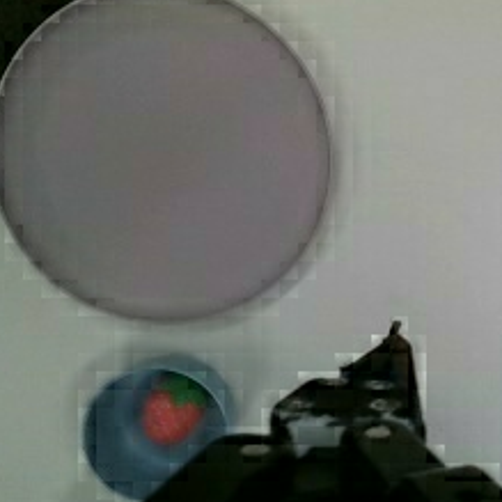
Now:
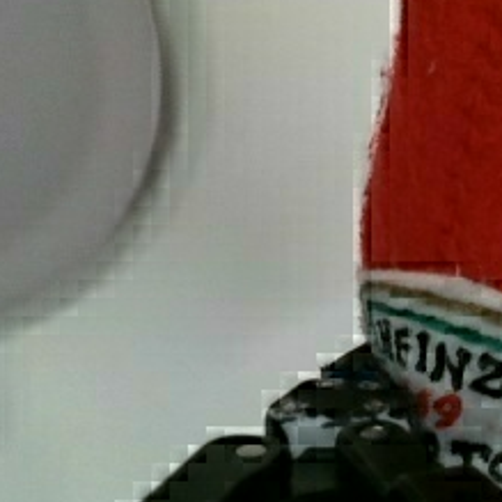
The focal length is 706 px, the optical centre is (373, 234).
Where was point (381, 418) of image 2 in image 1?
on the gripper
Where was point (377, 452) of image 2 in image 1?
on the gripper
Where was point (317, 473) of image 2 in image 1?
on the gripper
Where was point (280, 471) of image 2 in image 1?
on the gripper
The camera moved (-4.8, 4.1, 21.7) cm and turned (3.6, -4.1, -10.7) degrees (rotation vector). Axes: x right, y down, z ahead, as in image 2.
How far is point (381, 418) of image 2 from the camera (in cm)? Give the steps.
Match in image 1: it moves with the camera, so can't triangulate
Depth: about 11.7 cm
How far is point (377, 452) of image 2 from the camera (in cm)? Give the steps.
Match in image 1: it moves with the camera, so can't triangulate
Depth: about 10.3 cm
